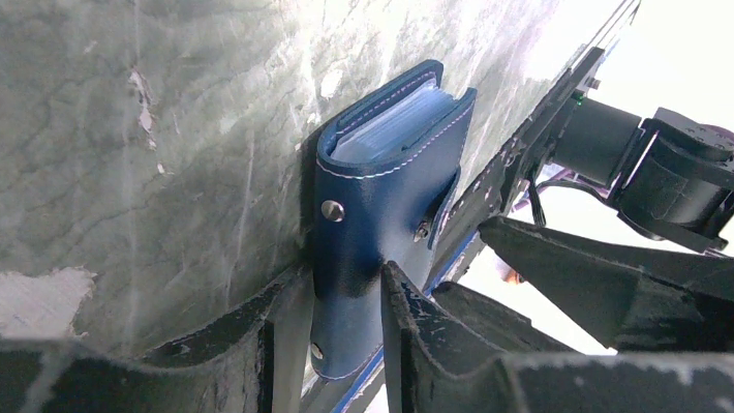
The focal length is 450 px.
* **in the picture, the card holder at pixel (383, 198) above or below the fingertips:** above
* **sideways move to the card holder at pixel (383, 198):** right: 1.2 centimeters
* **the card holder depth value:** 12.3 centimeters
